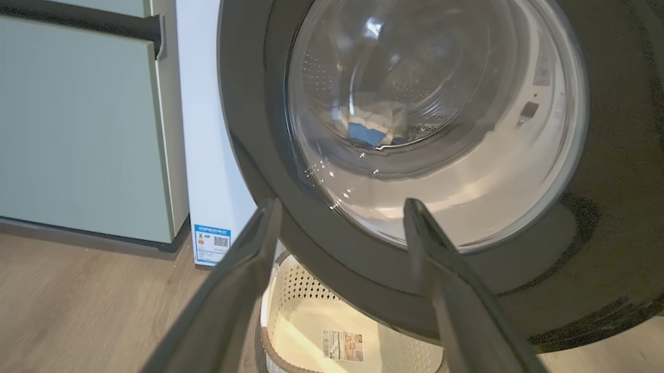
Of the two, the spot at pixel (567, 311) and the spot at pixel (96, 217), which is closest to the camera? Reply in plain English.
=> The spot at pixel (567, 311), I think.
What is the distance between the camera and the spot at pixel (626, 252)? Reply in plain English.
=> Looks like 19.9 centimeters.
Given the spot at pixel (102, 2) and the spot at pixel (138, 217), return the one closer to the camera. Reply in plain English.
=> the spot at pixel (102, 2)
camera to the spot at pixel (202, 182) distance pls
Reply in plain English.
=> Maybe 51.6 centimeters.
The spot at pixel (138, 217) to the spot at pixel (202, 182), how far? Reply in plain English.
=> About 15.9 centimeters.
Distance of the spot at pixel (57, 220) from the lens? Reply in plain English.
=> I'd say 58.3 centimeters.
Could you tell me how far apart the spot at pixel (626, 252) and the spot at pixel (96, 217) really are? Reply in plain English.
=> approx 72.4 centimeters
